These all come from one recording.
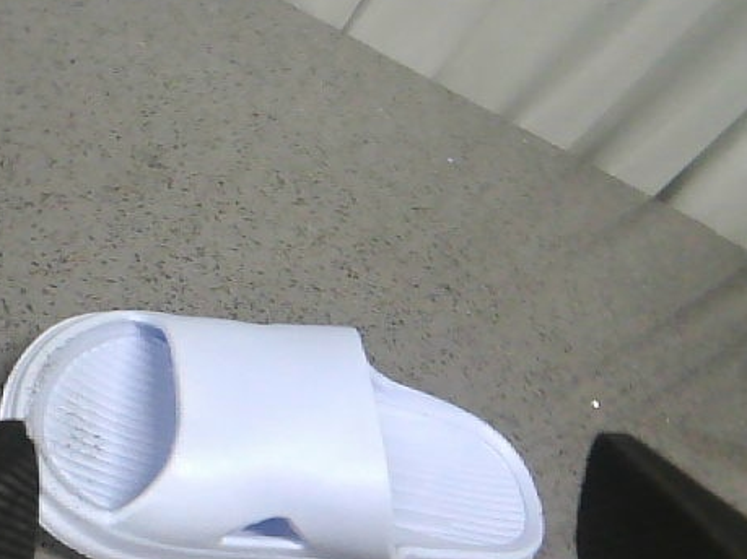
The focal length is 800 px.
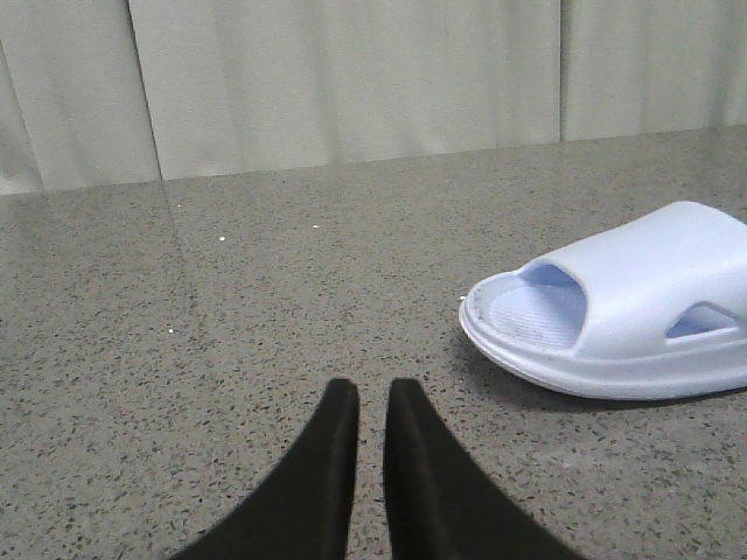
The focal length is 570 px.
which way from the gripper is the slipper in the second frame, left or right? right
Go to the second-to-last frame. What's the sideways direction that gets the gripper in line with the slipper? left
